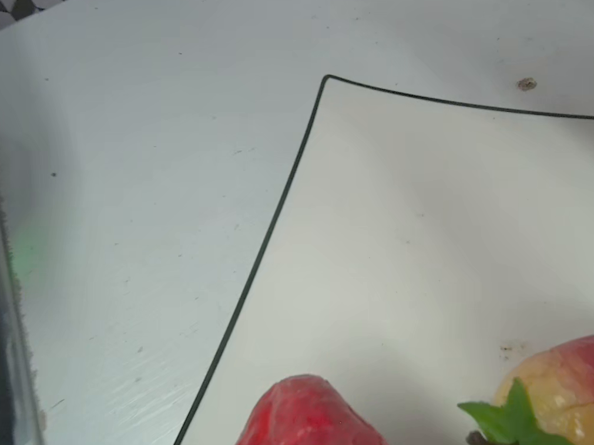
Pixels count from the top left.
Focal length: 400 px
> How far away does the spot at (403, 106) sit from the point where this was shot? Answer in a sentence.
From the viewpoint of this photo, the spot at (403, 106) is 10 inches away.
> How far away does the spot at (510, 239) sit from the point where this was shot? Answer in a sentence.
From the viewpoint of this photo, the spot at (510, 239) is 8 inches away.
> How far away does the spot at (3, 402) sit from the point where this was shot? Answer in a sentence.
From the viewpoint of this photo, the spot at (3, 402) is 7 inches away.
> How far away does the spot at (261, 410) sit from the point where this was shot? Answer in a sentence.
From the viewpoint of this photo, the spot at (261, 410) is 3 inches away.
> How far away does the spot at (248, 425) sit from the point where this was shot? Answer in a sentence.
From the viewpoint of this photo, the spot at (248, 425) is 3 inches away.
> How far away does the spot at (534, 98) sit from the point where this was shot? Answer in a sentence.
From the viewpoint of this photo, the spot at (534, 98) is 10 inches away.
